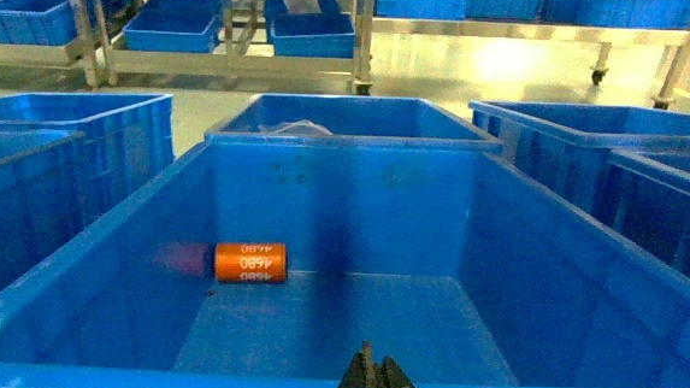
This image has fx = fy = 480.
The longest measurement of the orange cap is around 0.080 m.
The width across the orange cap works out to 0.043 m.
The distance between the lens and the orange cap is 0.544 m.
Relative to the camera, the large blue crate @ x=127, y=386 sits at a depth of 0.151 m.
